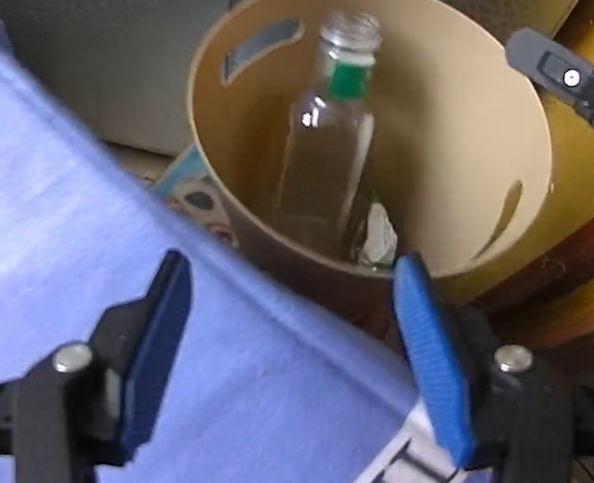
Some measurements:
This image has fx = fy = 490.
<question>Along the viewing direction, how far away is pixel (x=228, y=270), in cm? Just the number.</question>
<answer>16.6</answer>
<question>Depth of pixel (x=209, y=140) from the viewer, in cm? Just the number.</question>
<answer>25.7</answer>
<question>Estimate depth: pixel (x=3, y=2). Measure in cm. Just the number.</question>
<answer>52.2</answer>
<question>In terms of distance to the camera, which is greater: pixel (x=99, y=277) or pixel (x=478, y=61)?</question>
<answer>pixel (x=478, y=61)</answer>
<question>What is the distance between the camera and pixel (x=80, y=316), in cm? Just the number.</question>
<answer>14.8</answer>
